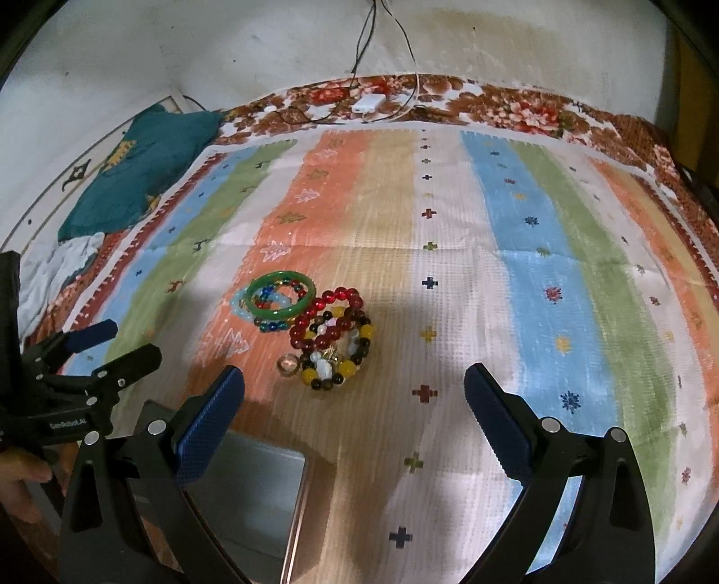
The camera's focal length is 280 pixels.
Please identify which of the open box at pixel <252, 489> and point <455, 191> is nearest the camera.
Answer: The open box at pixel <252, 489>.
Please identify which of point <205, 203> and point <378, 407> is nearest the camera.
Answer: Point <378, 407>.
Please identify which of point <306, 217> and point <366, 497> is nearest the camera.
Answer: Point <366, 497>.
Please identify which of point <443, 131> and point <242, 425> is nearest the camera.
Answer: Point <242, 425>.
